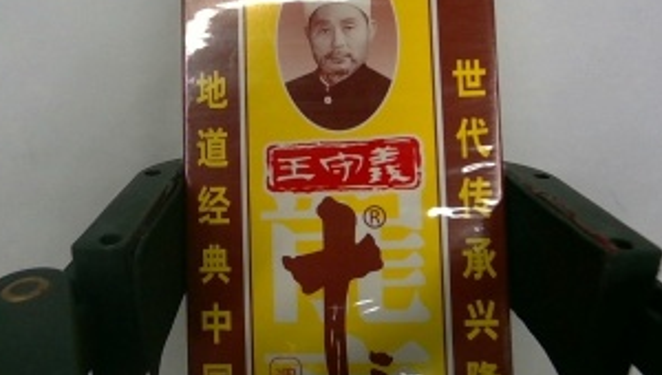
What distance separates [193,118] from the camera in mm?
77

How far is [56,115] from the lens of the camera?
11.4 cm

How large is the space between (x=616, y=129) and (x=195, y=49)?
0.097 m

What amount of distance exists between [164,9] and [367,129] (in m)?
0.069

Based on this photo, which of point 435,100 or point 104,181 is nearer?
point 435,100

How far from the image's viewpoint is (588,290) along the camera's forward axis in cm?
6.9

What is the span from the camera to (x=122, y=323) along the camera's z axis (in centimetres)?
6.4

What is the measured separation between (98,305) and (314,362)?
3.5 cm

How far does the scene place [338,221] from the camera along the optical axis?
0.078m

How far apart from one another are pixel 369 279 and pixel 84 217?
0.250 ft

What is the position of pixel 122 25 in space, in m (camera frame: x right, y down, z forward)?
(-0.052, -0.041, 0.114)

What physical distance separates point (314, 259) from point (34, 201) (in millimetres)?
80

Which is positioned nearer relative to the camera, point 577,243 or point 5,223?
point 577,243

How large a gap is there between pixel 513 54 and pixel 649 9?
1.29 inches

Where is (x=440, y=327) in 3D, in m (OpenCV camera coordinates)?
(0.017, 0.022, 0.079)

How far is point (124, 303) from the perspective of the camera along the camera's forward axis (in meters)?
0.063

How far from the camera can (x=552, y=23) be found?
11.5cm

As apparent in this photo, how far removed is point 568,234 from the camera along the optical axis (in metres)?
0.071

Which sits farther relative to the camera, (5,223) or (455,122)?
(5,223)

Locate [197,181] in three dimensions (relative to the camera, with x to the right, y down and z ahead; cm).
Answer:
(-2.2, -0.1, 7.8)

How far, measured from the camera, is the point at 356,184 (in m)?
0.078
